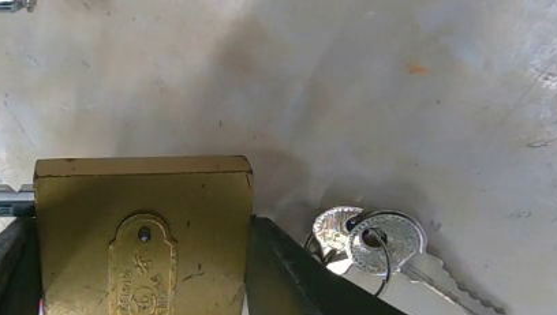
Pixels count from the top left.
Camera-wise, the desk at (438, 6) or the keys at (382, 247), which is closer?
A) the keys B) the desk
B

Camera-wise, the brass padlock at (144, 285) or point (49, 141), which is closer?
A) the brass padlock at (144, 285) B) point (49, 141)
A

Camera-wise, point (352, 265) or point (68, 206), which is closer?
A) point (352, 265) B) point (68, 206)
B

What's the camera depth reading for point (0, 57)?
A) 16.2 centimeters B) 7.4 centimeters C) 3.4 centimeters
A

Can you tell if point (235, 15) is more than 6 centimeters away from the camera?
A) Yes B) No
A

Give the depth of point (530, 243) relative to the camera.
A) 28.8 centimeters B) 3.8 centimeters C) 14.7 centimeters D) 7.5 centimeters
C

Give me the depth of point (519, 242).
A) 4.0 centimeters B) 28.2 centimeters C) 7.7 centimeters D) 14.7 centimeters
D

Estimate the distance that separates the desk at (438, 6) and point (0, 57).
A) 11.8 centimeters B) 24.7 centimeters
A

